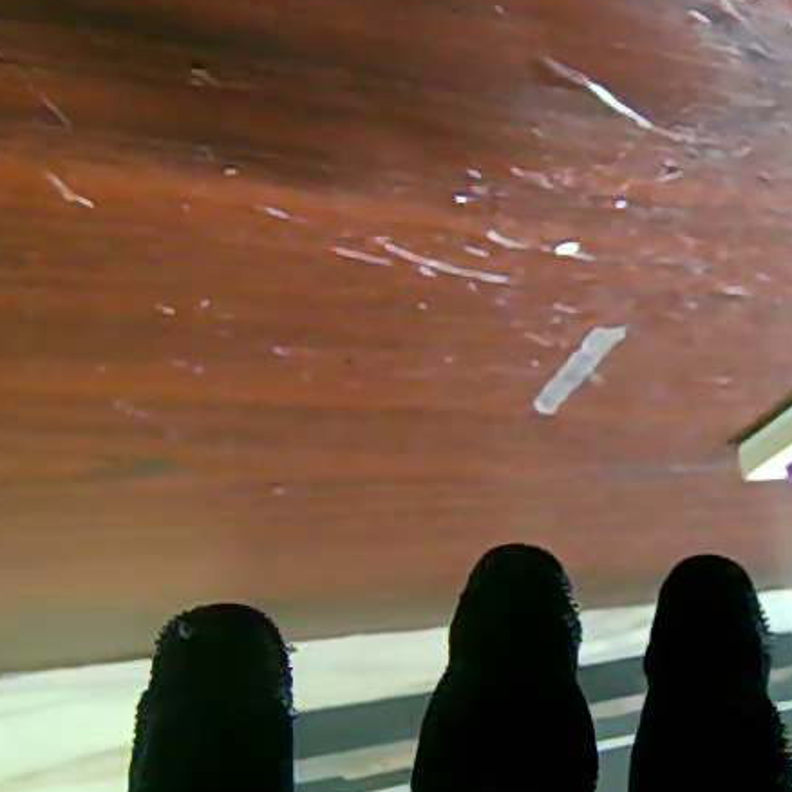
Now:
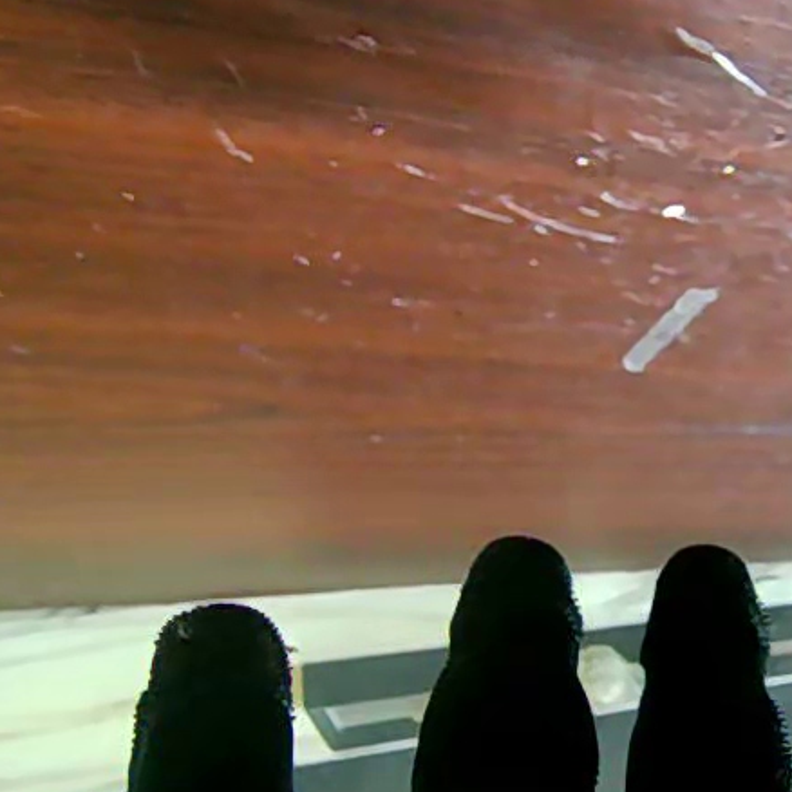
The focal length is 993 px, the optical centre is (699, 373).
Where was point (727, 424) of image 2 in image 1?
[653, 463]
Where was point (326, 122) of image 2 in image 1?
[170, 163]
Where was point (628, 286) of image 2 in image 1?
[528, 327]
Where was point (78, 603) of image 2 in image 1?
out of view
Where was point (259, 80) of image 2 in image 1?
[87, 120]
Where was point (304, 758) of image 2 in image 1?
out of view
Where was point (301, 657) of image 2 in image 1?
hidden
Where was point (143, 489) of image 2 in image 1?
[30, 552]
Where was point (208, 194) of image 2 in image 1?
[50, 243]
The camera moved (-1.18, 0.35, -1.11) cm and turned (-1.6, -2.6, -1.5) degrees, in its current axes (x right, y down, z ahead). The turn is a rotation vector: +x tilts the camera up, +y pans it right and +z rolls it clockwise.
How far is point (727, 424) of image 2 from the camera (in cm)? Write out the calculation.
In image 1: (653, 463)
Lens distortion: small
With the camera's turn undone = (653, 463) rotated by (1.6, 2.6, 1.5) degrees = (696, 434)
Parallax in x = 696 − 727 = -31 px
Pixels from centre = 696 − 699 = -3 px
Depth = (focal length × move right − pixels from centre × move ahead) / parallax = (993 × (-1.18) − (-3) × (-1.11)) / (-31) = (-1171.74 − 3.33) / (-31) = -1175.07 / (-31) = 37.9 cm
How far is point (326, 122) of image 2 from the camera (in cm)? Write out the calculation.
In image 1: (170, 163)
Lens distortion: small
With the camera's turn undone = (170, 163) rotated by (1.6, 2.6, 1.5) degrees = (229, 126)
Parallax in x = 229 − 326 = -97 px
Pixels from centre = 229 − 699 = -470 px
Depth = (focal length × move right − pixels from centre × move ahead) / parallax = (993 × (-1.18) − (-470) × (-1.11)) / (-97) = (-1171.74 − 521.7) / (-97) = -1693.44 / (-97) = 17.5 cm
